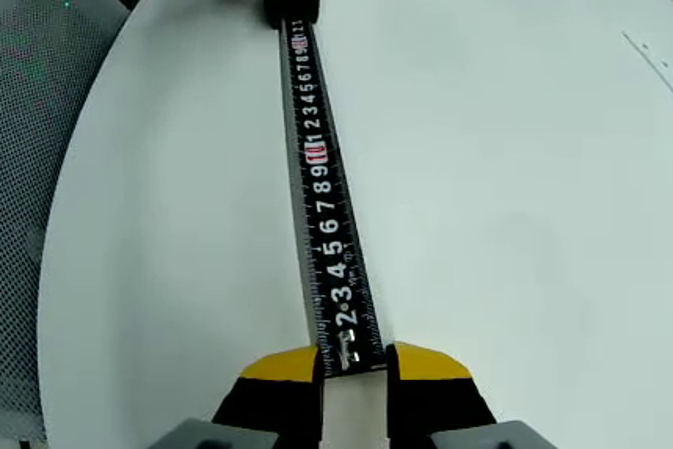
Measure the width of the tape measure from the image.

26 mm.

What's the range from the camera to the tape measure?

136 mm.

